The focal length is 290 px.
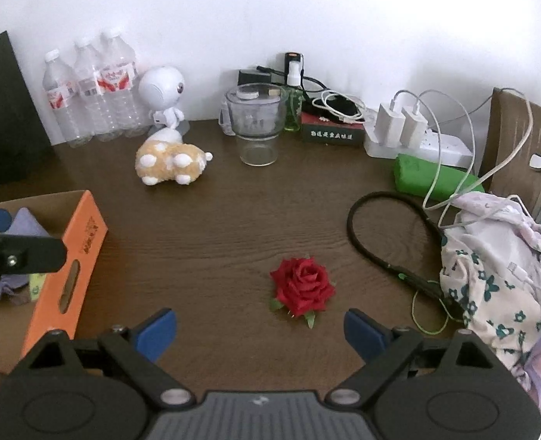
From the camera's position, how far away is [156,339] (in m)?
0.097

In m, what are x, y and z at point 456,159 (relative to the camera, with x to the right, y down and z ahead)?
(0.349, -0.120, 0.453)

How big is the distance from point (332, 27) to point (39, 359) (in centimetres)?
56.0

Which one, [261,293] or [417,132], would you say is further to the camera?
[417,132]

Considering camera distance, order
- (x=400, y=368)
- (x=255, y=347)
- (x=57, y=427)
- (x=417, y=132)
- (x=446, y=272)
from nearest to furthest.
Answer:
(x=57, y=427), (x=400, y=368), (x=255, y=347), (x=446, y=272), (x=417, y=132)

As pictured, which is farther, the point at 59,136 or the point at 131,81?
the point at 59,136

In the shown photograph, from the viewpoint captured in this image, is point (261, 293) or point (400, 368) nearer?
point (400, 368)

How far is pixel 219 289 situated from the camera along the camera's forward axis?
11.60 inches

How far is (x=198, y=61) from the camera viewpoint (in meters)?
0.464

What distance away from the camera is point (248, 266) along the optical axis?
31.5cm

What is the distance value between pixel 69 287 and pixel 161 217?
15.3 centimetres

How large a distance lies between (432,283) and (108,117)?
61.2 centimetres

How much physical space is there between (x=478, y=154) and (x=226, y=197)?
1.896 feet

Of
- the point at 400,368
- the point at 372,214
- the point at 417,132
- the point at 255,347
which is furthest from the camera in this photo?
the point at 417,132

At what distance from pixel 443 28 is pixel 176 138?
545 millimetres

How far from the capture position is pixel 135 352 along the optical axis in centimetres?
6.9

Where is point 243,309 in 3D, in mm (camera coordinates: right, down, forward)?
(-27, 89, 278)

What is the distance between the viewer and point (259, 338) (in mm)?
257

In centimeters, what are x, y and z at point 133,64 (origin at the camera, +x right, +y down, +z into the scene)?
(-24.4, -28.8, 42.6)

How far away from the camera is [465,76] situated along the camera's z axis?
0.458 meters

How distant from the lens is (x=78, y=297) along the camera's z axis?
0.262 meters

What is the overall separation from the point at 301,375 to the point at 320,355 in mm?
27

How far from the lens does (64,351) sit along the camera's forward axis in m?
0.061
